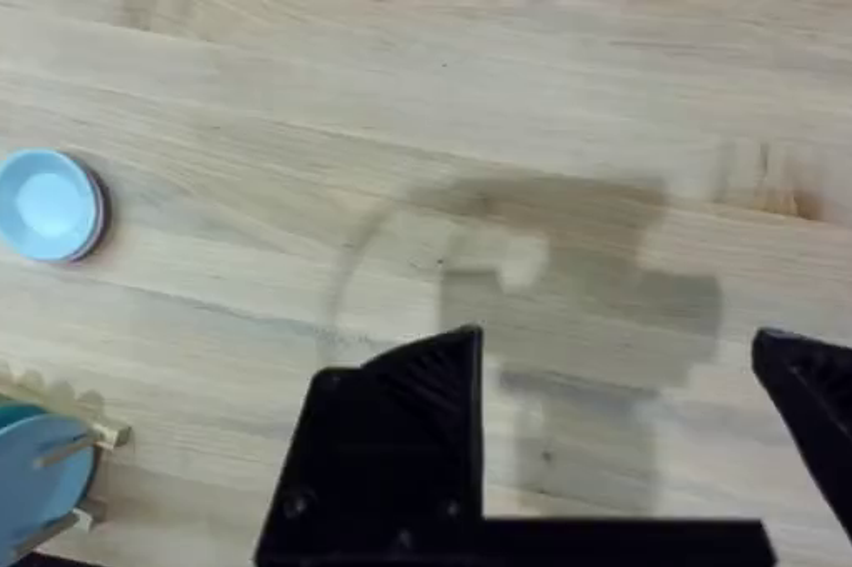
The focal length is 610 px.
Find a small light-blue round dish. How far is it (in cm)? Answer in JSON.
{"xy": [47, 202], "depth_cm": 45.3}
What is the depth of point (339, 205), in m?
0.442
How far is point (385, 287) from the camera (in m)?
0.444
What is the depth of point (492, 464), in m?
0.448
